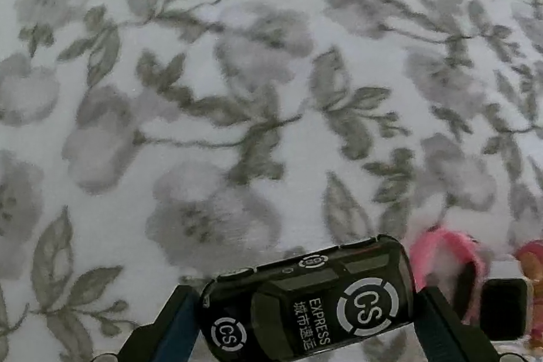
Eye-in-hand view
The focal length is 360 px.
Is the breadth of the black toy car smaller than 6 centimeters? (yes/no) Yes
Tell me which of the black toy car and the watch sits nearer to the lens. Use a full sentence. In this photo, of the black toy car and the watch, the one closer to the camera is the black toy car.
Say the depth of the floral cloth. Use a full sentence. Along the camera's viewing axis, the floral cloth is 19.6 centimeters out.
